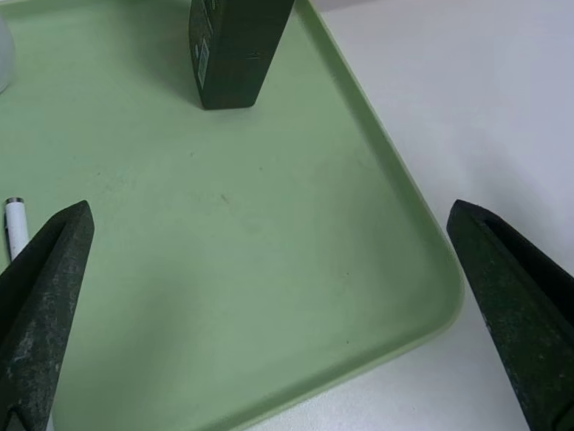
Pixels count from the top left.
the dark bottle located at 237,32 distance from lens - 23 centimeters
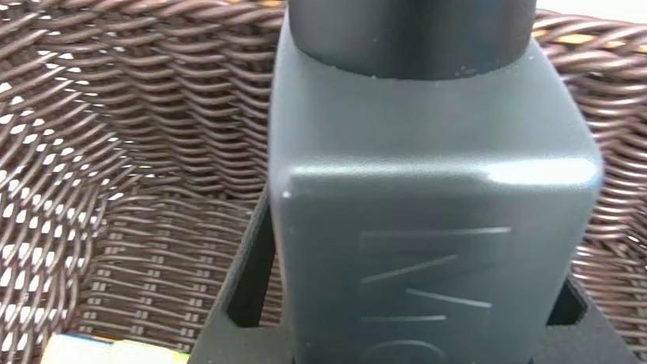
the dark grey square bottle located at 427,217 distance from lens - 5 centimeters
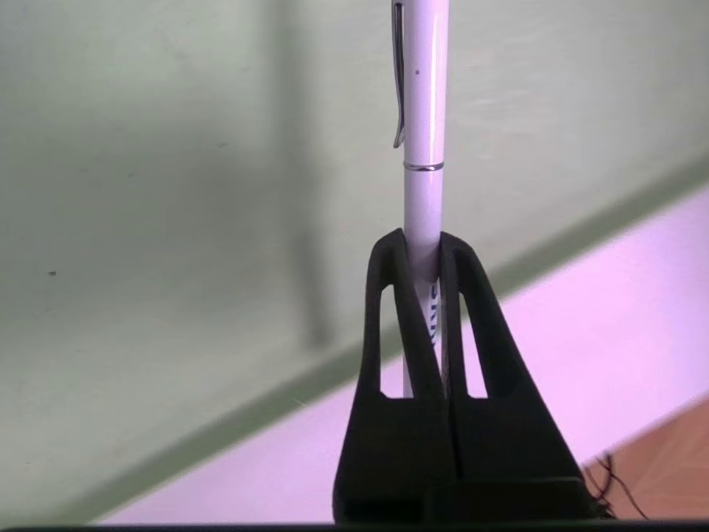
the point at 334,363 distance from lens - 19 centimeters
